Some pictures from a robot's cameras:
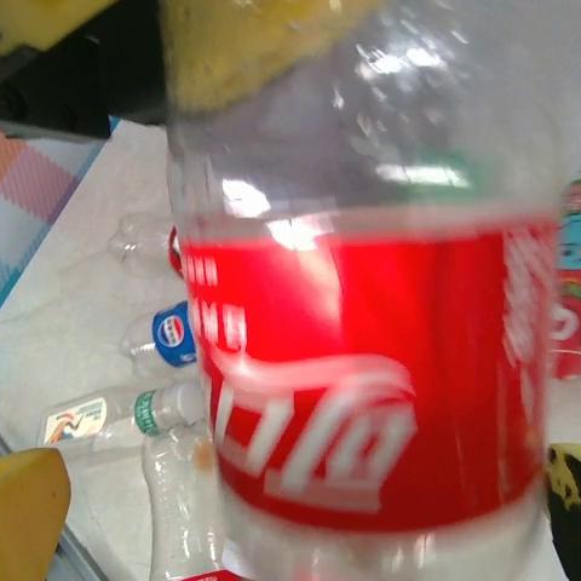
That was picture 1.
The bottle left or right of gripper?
Left
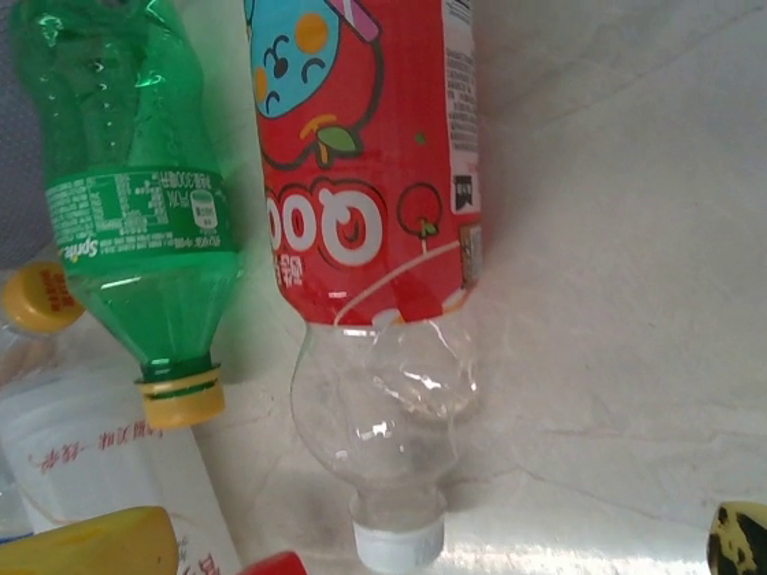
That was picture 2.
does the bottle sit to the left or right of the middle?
Left
